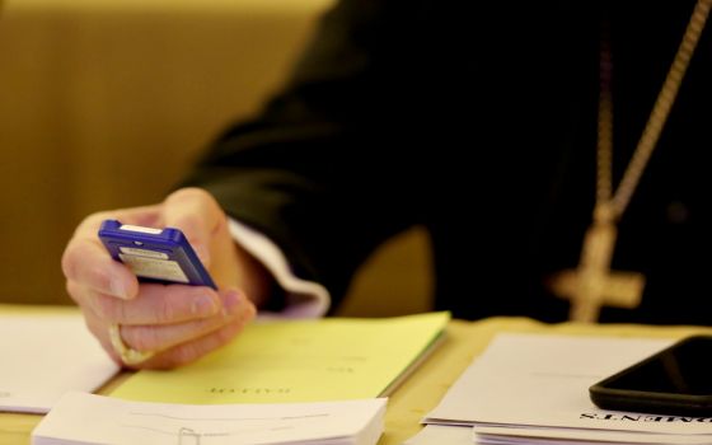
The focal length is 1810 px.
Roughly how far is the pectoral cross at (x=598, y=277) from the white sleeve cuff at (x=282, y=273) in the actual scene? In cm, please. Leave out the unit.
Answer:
28.0
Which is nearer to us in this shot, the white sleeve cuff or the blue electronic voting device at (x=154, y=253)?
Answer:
blue electronic voting device
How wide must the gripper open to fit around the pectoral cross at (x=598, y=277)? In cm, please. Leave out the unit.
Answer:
6.5
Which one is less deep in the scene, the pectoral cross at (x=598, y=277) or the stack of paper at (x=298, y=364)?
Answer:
stack of paper
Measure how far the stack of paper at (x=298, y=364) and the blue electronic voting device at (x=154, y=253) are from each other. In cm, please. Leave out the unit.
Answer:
11.1
